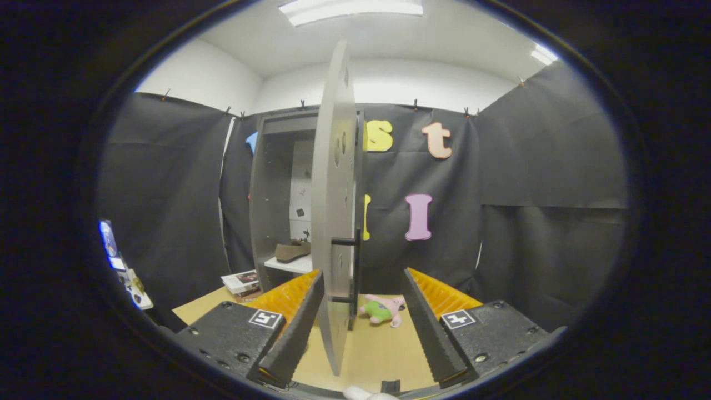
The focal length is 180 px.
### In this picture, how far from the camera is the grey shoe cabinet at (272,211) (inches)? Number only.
26.9

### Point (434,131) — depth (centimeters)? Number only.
98.5

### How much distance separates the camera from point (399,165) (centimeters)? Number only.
101.4

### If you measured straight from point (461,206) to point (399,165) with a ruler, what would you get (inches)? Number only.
18.5

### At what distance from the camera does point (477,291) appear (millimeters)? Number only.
796

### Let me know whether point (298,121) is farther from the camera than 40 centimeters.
yes

